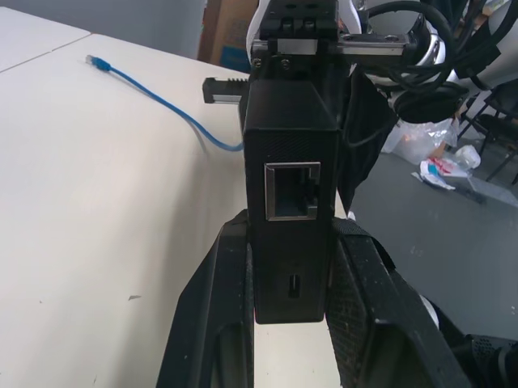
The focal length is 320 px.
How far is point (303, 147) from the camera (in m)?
0.075
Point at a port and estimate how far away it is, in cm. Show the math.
Position in the image: (292, 186)
Opposite edges: (292, 162), (292, 220)
Span in the image = 220 − 162 = 58 px
Real span ≈ 1.5 cm
Distance = focal length × real span / span in the image = 320 × 1.5 / 58 = 8.3 cm
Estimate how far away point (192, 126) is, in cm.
37.6
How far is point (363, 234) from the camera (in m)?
0.082
